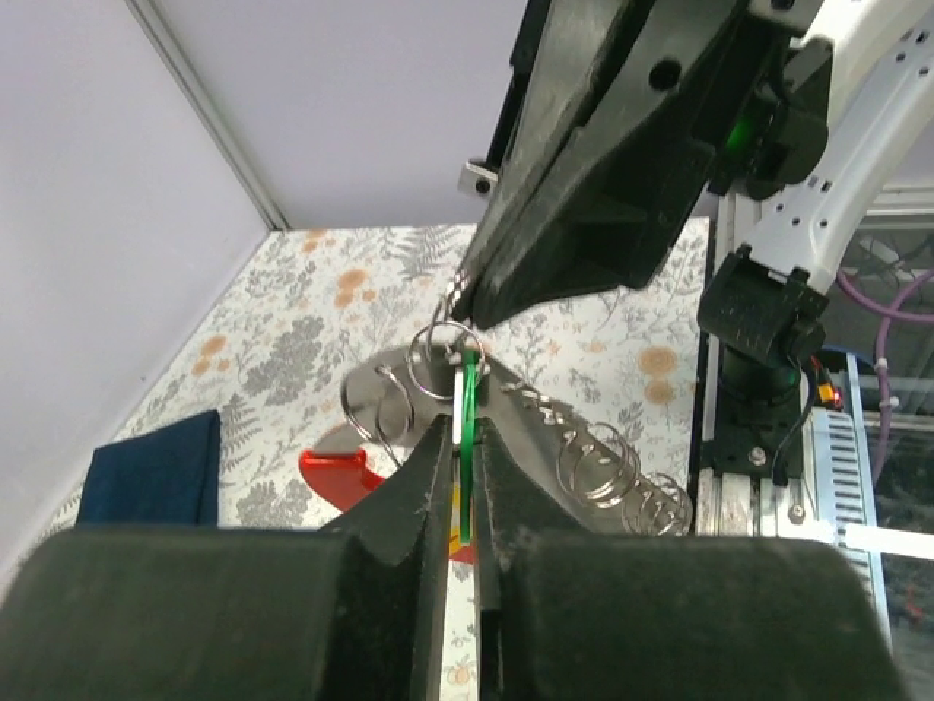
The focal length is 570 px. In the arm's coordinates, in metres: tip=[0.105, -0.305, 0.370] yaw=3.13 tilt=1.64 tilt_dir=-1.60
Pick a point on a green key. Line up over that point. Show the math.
Green key: pixel (467, 430)
Where the gripper would land: (455, 429)
Gap right in the image ~ 0.007 m
Gap up in the image ~ -0.014 m
Image right, in the arm's axes = (cos(yaw), sin(yaw)) = (cos(3.13), sin(3.13)) = (-1.000, 0.012)
Image up, in the arm's axes = (-sin(yaw), cos(yaw)) = (-0.012, -1.000)
Move = gap right * image right + gap up * image up = 0.007 * (-1.000, 0.012) + (-0.014) * (-0.012, -1.000) = (-0.007, 0.014) m
Goal = tip + move = (0.105, -0.305) + (-0.007, 0.014) = (0.098, -0.291) m
Length of the move = sqrt((-0.007)**2 + 0.014**2) = 0.016 m
Lined up before moving (within 0.02 m)? 0.016 < 0.02, so yes
